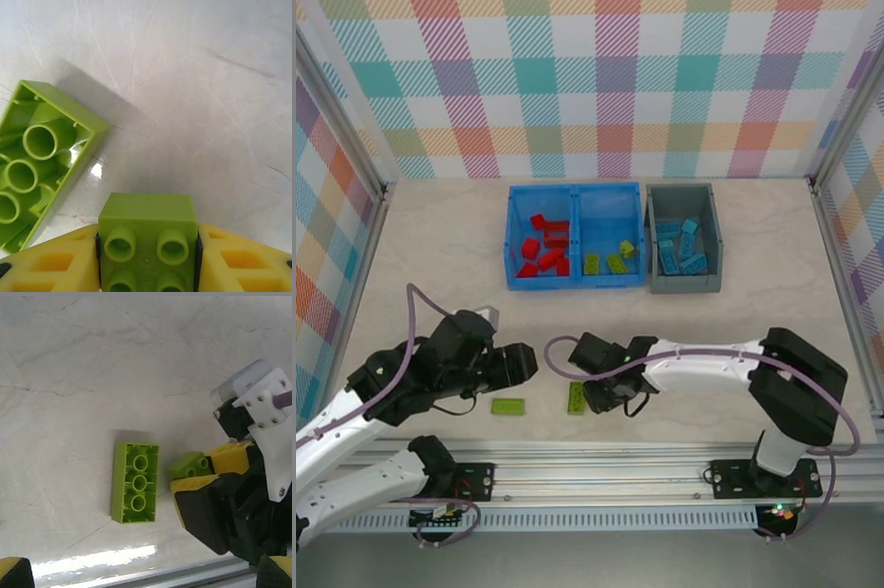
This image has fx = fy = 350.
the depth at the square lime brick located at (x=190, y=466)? 304 millimetres.
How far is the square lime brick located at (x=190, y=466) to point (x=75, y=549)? 117 millimetres.
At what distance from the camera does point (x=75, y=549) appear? 277 millimetres.
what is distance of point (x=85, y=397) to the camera 281 millimetres.
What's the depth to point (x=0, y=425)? 249 millimetres.
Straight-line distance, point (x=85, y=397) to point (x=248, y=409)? 135 millimetres.
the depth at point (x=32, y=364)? 261 millimetres.
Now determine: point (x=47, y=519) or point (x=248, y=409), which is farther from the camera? Point (x=47, y=519).
